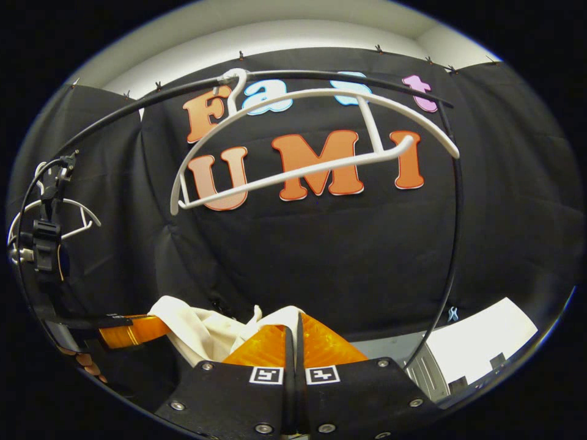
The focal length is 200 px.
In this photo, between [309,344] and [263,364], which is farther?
[309,344]

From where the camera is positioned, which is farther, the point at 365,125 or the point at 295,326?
the point at 365,125

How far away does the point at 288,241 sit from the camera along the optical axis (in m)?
0.915

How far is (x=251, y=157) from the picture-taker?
0.824m

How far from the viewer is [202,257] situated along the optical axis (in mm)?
990

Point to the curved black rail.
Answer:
(327, 76)

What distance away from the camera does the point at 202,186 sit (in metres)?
0.871

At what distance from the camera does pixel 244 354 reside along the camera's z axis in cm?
8.0

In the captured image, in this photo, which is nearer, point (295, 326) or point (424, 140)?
point (295, 326)

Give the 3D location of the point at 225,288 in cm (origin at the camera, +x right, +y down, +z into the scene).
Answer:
(-40.1, 45.8, 103.4)

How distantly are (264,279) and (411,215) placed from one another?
84.8 centimetres

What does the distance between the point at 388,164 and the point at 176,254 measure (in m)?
1.261

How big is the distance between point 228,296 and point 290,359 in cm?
113.6

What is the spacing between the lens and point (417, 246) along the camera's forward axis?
88.3 centimetres

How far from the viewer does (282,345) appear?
92 millimetres

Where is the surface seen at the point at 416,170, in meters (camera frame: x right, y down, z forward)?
(0.595, -0.274, 0.782)

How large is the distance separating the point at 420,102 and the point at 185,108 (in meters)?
1.271

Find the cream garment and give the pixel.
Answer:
(204, 330)

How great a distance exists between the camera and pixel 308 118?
76.7cm
